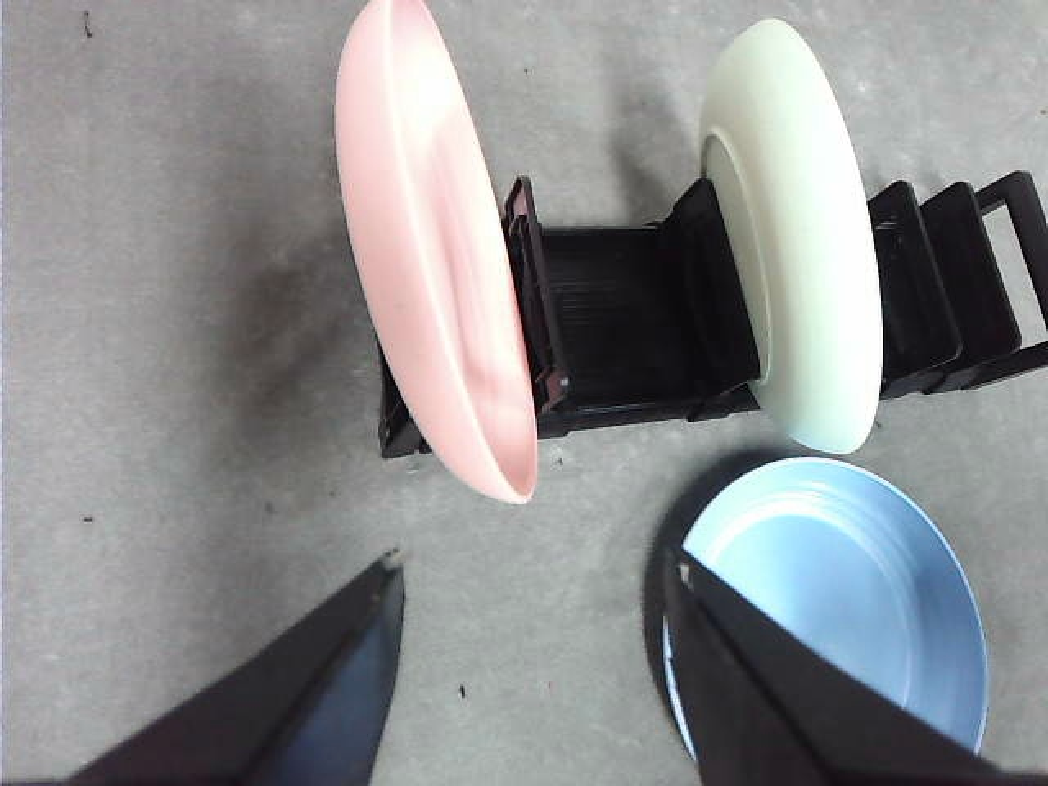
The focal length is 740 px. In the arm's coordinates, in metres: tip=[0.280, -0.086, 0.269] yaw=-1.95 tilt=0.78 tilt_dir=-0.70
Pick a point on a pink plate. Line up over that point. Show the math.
Pink plate: at (413, 172)
Spot straight below the gripper: (382, 647)
Error right in the picture ≈ -0.019 m, ignoring height (the point only appears right of the landing spot because of the viewpoint)
Error up in the picture ≈ 0.118 m
Picture right, in the arm's axes = (cos(yaw), sin(yaw)) = (cos(-1.95), sin(-1.95)) = (-0.370, -0.929)
Picture up, in the arm's axes = (-sin(yaw), cos(yaw)) = (0.929, -0.370)
Move = error right · picture right + error up · picture up = -0.019 · (-0.370, -0.929) + 0.118 · (0.929, -0.370) = (0.117, -0.026) m
New position = tip + move = (0.280, -0.086) + (0.117, -0.026) = (0.397, -0.112) m
Length of the move = √(0.117² + (-0.026)²) = 0.120 m
Lined up before moving (within 0.02 m)? 0.120 ≥ 0.02, so no
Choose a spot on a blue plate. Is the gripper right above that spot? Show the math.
Blue plate: at (813, 539)
Spot straight below the gripper: (382, 647)
Error right in the picture ≈ 0.239 m
Error up in the picture ≈ 0.059 m
Picture right, in the arm's axes = (cos(yaw), sin(yaw)) = (cos(-1.95), sin(-1.95)) = (-0.370, -0.929)
Picture up, in the arm's axes = (-sin(yaw), cos(yaw)) = (0.929, -0.370)
Move = error right · picture right + error up · picture up = 0.239 · (-0.370, -0.929) + 0.059 · (0.929, -0.370) = (-0.034, -0.244) m
New position = tip + move = (0.280, -0.086) + (-0.034, -0.244) = (0.246, -0.330) m
Length of the move = √((-0.034)² + (-0.244)²) = 0.246 m
Lined up (within 0.02 m)? 0.246 ≥ 0.02, so no
